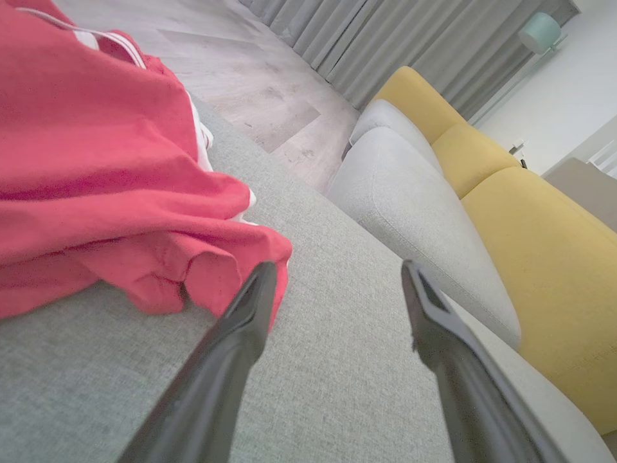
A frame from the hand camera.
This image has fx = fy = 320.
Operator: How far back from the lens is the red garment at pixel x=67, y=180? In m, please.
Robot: roughly 0.136 meters
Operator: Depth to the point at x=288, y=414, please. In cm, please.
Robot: roughly 16.9 centimeters
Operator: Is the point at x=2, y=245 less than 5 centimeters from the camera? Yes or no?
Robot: no
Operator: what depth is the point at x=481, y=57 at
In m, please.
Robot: roughly 3.085 meters
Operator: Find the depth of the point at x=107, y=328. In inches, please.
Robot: roughly 5.8 inches
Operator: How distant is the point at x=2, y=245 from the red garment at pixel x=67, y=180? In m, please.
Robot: roughly 0.034 meters
